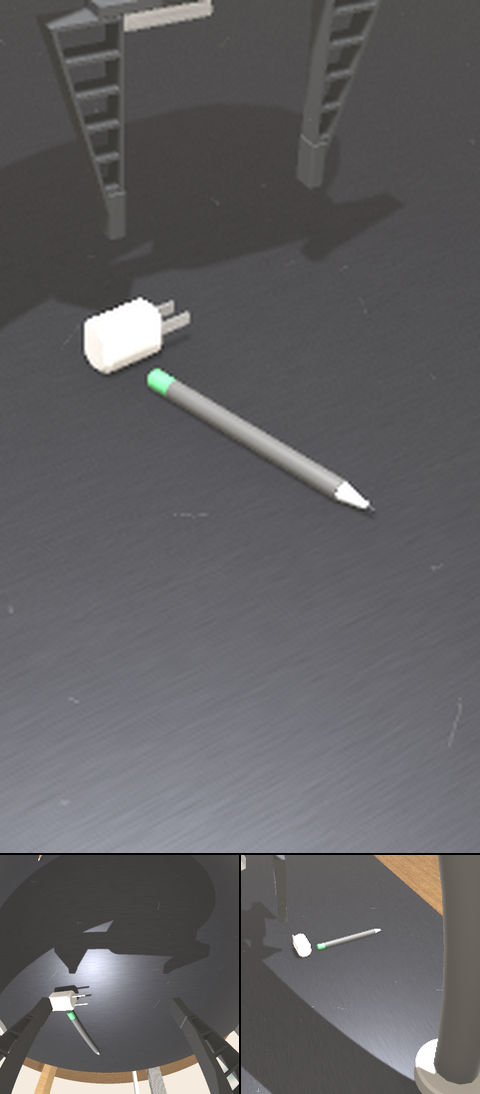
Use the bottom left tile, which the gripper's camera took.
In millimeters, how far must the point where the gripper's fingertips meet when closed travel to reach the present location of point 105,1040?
141

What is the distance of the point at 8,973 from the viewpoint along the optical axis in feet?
0.41

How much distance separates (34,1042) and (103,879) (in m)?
0.38

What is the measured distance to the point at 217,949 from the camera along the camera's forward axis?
0.452 feet

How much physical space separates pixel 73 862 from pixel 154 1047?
36.8 cm

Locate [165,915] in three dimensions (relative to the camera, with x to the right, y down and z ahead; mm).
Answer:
(59, -73, 117)

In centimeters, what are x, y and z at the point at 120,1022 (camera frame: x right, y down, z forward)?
(0.2, 7.9, 16.9)

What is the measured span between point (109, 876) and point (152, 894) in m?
0.06

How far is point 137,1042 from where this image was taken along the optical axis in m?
0.19

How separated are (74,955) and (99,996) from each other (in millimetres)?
65

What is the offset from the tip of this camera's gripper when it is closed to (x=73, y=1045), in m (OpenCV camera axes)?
(-0.091, 0.130, 0.103)

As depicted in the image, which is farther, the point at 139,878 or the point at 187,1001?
the point at 187,1001

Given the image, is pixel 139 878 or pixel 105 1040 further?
pixel 105 1040

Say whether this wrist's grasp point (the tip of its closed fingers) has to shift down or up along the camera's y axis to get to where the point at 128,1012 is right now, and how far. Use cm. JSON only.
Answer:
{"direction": "down", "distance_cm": 3.2}

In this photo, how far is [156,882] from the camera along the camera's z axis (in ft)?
0.33

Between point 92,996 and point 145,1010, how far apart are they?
8.4 cm

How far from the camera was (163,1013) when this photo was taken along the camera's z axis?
0.558ft

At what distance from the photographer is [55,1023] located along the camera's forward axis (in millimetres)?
164

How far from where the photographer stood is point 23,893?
84 mm

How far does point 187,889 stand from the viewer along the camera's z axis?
10.3cm

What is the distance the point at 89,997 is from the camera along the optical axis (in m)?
0.15

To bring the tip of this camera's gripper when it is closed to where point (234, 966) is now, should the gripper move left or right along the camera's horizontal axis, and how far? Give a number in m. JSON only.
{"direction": "right", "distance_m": 0.275}

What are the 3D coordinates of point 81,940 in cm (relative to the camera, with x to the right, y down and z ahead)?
(-4.5, -4.0, 12.1)

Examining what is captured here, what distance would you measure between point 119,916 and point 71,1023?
0.18 metres
